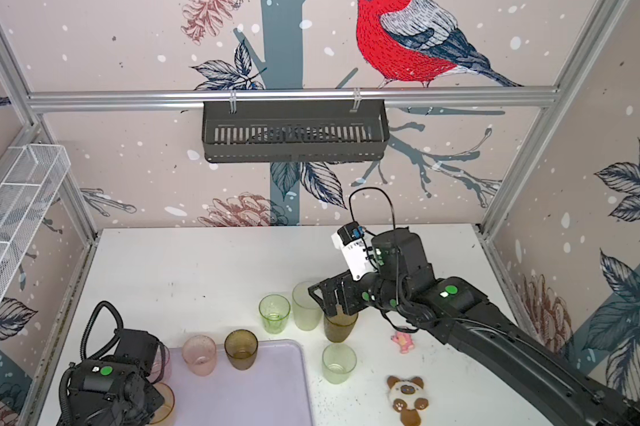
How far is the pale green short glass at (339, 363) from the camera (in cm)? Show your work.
Opposite edges: (339, 342), (339, 384)
True size ~ 9.4 cm
Apparent size = 384 - 342 = 42 px
Focal length ~ 420 px
Depth = focal length * true size / apparent size = 420 * 9.4 / 42 = 94.0 cm
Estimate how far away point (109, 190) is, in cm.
117.3
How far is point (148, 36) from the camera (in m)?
0.868
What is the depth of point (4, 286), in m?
0.719
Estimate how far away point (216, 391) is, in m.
0.917
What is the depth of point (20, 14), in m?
0.821
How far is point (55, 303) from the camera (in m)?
1.124
